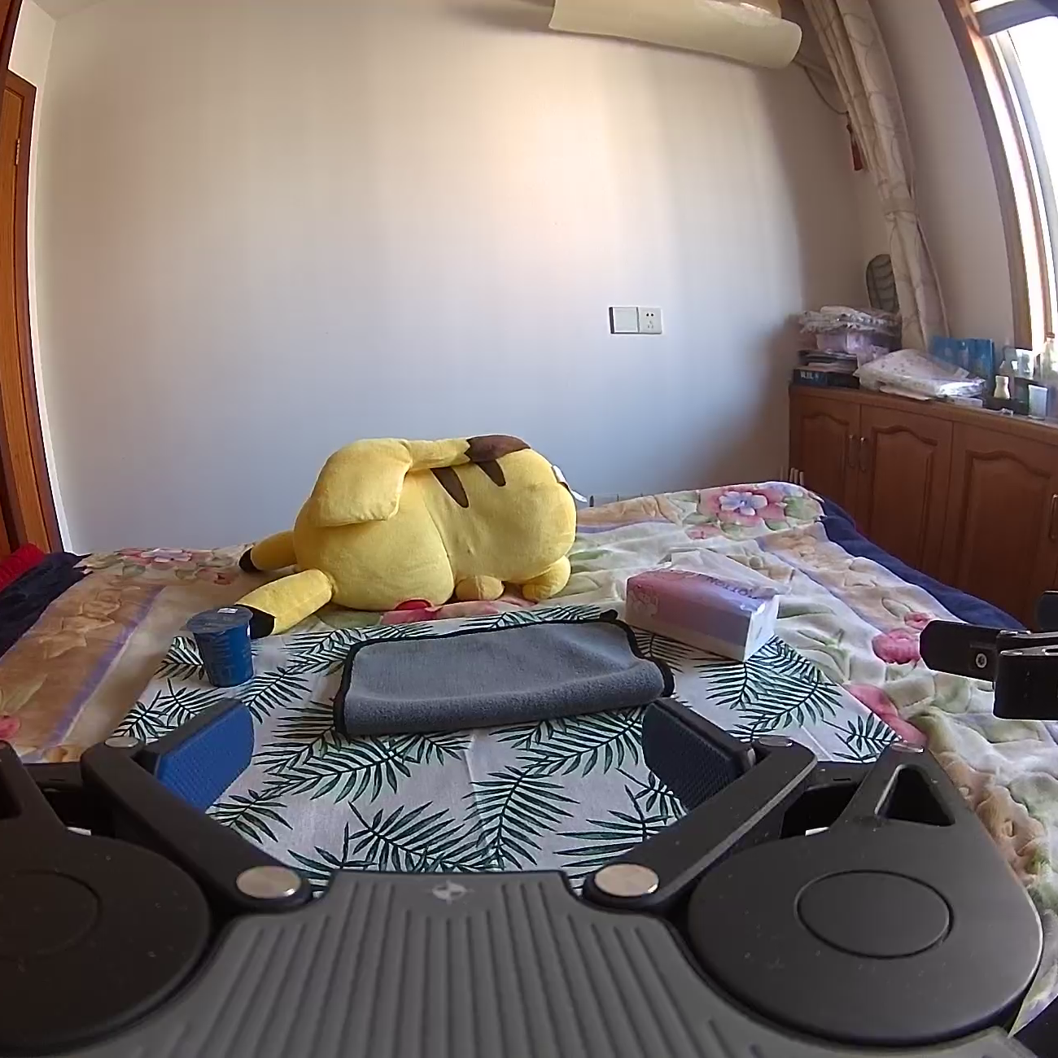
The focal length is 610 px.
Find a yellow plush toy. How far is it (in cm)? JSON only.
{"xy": [437, 521], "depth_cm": 79.4}
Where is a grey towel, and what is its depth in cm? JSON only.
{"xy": [494, 675], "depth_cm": 55.9}
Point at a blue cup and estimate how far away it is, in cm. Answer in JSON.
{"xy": [223, 646], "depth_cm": 56.0}
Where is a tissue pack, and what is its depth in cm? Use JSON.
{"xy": [703, 611], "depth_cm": 58.0}
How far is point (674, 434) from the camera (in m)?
1.833
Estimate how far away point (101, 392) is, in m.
1.641
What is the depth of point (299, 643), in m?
0.671
